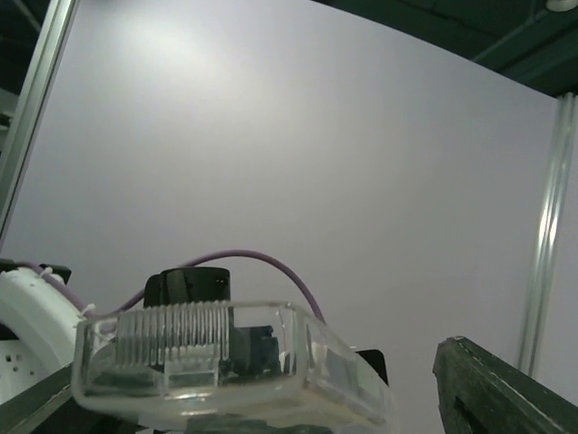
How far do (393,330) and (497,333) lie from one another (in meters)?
0.234

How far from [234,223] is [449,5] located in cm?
249.5

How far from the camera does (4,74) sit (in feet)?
3.167

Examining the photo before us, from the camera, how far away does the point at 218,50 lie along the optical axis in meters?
0.716

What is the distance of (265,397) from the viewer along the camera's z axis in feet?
0.206

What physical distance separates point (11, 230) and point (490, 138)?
91.6 centimetres

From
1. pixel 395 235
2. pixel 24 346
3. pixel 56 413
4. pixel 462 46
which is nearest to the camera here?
pixel 56 413

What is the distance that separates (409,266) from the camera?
76.6 centimetres

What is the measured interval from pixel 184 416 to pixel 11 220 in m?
0.711

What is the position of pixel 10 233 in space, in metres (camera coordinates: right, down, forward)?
(-0.452, 0.027, 0.629)

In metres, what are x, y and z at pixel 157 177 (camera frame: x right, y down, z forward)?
(-0.228, -0.068, 0.678)

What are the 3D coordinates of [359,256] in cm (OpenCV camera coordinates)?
(13.4, 7.5, 74.5)

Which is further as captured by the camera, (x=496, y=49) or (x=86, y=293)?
(x=496, y=49)

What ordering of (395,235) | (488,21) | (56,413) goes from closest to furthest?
(56,413), (395,235), (488,21)

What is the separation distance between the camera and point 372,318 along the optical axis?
2.443 ft

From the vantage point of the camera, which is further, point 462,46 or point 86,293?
point 462,46

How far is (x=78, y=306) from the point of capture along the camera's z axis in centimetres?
40.3

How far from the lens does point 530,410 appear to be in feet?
0.194

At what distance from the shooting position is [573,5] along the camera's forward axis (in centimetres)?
183.2

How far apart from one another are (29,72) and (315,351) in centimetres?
77.3

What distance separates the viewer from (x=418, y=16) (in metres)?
2.647

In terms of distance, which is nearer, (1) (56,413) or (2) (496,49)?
(1) (56,413)

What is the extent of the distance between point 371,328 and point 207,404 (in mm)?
724
